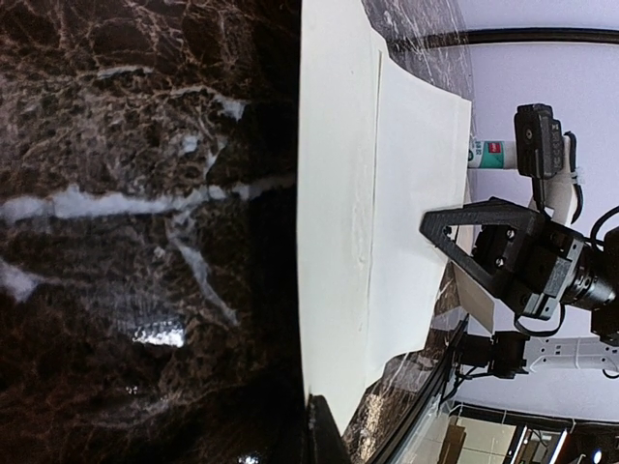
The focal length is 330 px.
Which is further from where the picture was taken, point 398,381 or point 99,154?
point 398,381

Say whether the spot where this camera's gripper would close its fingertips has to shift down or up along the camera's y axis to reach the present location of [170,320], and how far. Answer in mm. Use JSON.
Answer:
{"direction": "up", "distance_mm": 32}

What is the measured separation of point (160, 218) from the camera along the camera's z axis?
74 mm

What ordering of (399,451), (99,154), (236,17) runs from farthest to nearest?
(399,451)
(236,17)
(99,154)

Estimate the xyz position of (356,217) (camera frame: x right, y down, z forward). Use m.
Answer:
(0.025, -0.007, 0.150)

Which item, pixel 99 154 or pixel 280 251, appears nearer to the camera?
pixel 99 154

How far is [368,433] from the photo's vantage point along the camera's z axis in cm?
20.6

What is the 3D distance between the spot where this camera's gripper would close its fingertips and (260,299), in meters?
0.039

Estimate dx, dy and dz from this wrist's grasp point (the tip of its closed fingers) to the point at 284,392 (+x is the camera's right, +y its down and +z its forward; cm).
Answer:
(-0.9, 0.9, 2.8)

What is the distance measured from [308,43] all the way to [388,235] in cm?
11.5

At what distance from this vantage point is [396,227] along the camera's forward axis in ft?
0.638

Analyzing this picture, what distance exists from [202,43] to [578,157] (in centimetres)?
88.7

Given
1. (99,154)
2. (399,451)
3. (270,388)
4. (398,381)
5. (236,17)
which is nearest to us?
(99,154)

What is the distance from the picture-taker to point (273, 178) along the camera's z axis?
107 millimetres

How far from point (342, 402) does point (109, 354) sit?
0.413 ft

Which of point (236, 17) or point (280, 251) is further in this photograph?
point (280, 251)

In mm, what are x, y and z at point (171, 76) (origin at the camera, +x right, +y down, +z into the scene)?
(-32, -39, 72)

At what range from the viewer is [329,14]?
122 millimetres

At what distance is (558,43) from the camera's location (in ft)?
1.969

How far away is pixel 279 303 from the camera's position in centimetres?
11.4

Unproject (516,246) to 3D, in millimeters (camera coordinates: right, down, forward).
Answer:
(148, 9, 194)

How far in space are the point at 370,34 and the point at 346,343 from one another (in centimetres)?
16.6

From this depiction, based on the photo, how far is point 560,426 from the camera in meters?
0.569

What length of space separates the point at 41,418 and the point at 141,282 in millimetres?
40

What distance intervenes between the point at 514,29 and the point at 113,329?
1018 millimetres

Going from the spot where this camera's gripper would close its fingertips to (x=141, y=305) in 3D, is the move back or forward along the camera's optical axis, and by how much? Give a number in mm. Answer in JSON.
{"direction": "back", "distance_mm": 22}

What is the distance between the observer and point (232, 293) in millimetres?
95
